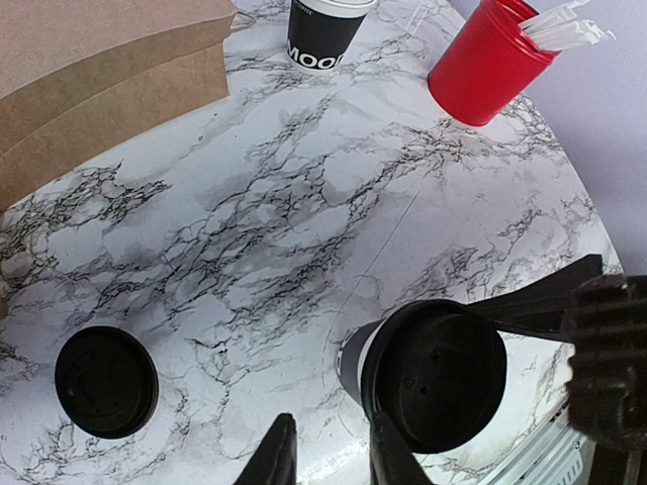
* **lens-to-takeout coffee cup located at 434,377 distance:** 6 inches
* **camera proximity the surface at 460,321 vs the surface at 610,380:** the surface at 610,380
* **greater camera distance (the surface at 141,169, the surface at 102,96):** the surface at 141,169
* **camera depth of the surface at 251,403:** 9 inches
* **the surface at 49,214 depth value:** 9 inches
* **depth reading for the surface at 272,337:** 10 inches
